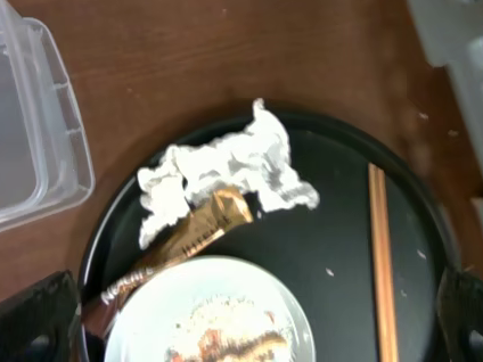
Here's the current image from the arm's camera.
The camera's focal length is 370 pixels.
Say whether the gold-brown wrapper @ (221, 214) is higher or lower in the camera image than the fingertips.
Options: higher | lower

higher

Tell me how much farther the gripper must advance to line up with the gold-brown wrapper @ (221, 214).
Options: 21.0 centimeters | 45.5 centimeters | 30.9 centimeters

21.0 centimeters

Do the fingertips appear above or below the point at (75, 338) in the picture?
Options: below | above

above

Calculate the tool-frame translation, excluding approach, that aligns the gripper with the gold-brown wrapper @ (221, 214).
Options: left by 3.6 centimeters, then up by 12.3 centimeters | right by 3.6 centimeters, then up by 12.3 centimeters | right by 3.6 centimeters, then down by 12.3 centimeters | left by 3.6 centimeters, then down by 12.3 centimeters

left by 3.6 centimeters, then down by 12.3 centimeters

